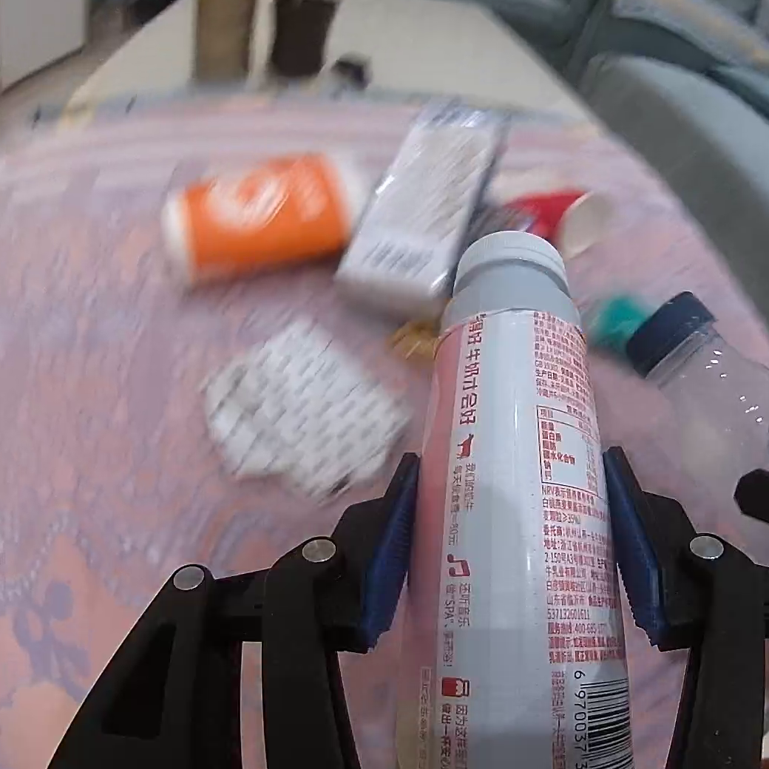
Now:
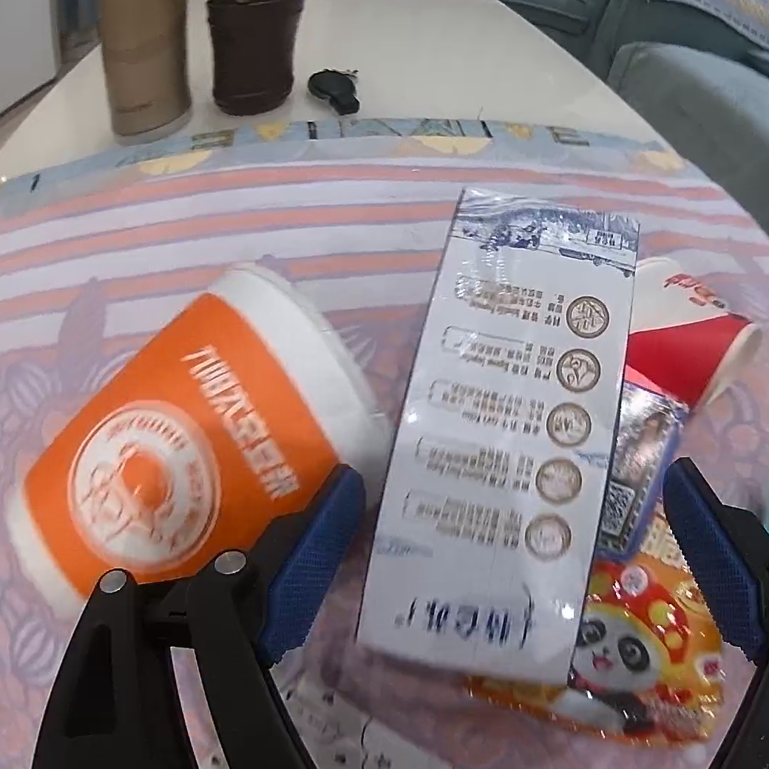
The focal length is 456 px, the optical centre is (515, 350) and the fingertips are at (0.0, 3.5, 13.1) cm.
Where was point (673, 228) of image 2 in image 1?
[577, 170]
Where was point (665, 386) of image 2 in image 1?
[533, 214]
